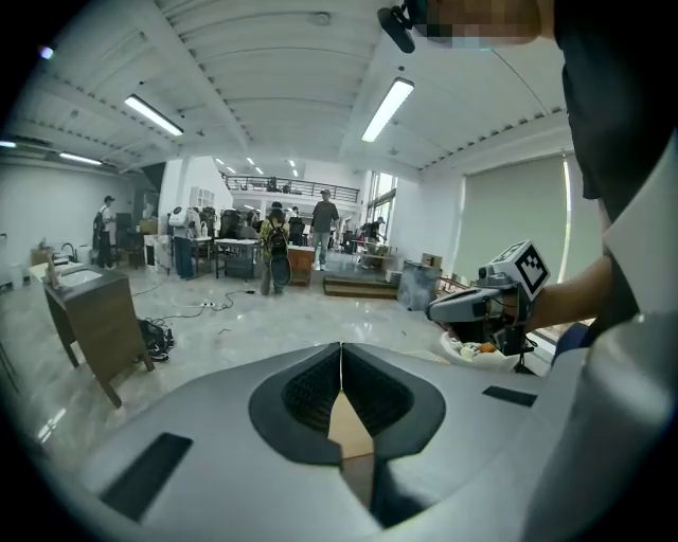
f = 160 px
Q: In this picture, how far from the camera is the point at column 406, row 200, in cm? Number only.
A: 386.1
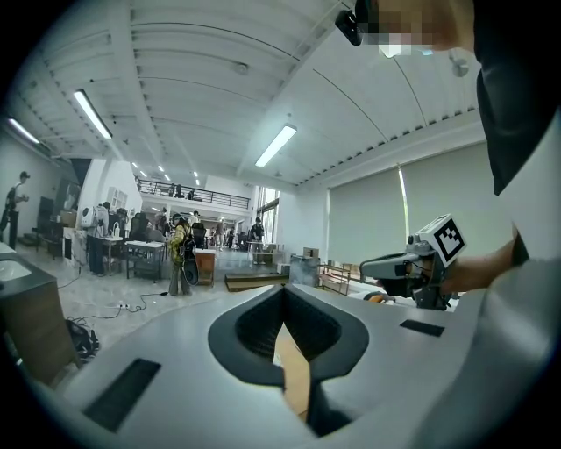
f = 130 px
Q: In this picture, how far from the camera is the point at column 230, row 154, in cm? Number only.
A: 271.6
